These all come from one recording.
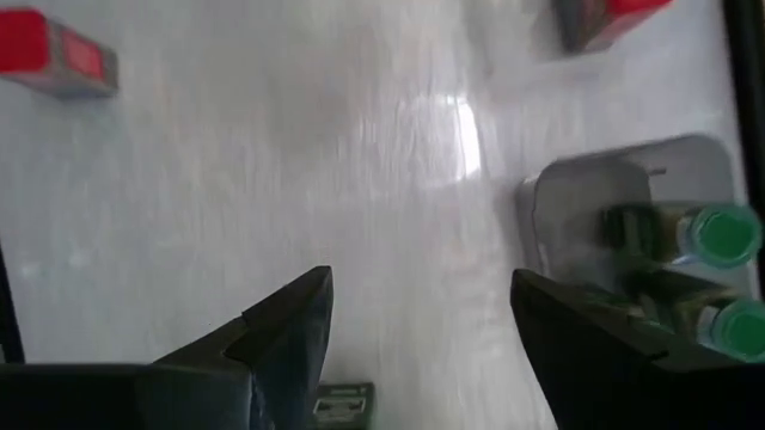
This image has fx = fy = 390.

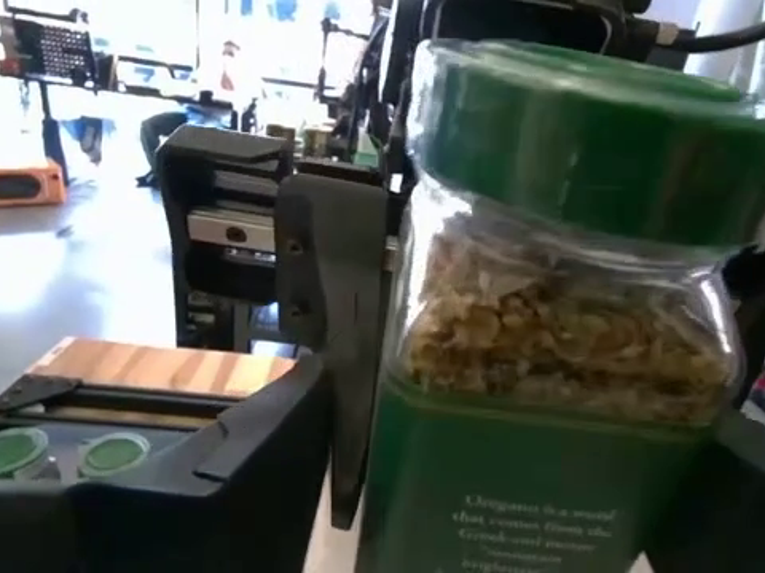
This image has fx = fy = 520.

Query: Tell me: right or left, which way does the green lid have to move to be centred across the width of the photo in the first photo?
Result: left
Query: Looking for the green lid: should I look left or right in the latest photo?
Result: left
